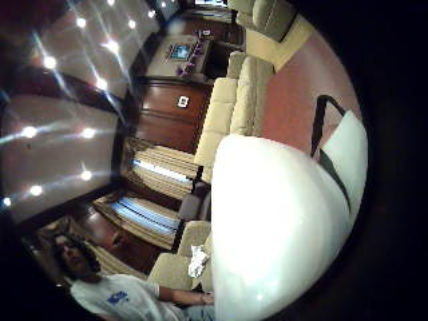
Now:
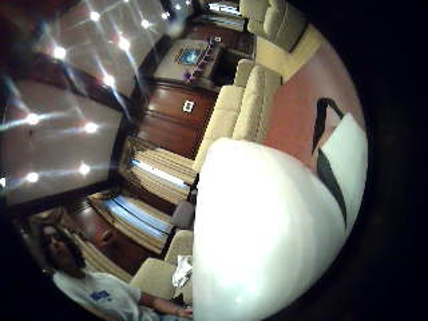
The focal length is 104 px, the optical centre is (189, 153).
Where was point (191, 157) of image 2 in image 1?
[191, 151]
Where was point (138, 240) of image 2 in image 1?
[147, 238]
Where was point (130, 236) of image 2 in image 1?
[139, 235]
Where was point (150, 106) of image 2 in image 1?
[145, 105]
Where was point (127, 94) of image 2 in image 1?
[121, 96]
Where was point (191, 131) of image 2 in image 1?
[189, 126]
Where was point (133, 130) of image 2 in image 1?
[130, 131]
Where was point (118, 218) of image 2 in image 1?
[125, 219]
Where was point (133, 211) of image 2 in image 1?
[139, 211]
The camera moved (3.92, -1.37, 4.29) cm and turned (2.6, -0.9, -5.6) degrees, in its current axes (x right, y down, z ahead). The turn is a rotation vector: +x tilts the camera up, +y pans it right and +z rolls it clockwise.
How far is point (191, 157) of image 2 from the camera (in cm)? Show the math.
Same point in image 1: (191, 151)
Lens distortion: small
Corrected for the turn = (191, 151) rotated by (-2.6, 0.9, 5.6) degrees = (193, 156)
Disparity in x = 193 − 191 = 2 px, too small to triangulate
Depth by eye ≈ 316.2 cm
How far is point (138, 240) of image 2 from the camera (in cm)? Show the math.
Same point in image 1: (147, 238)
Lens distortion: too large to triangulate
Depth by eye ≈ 219.2 cm
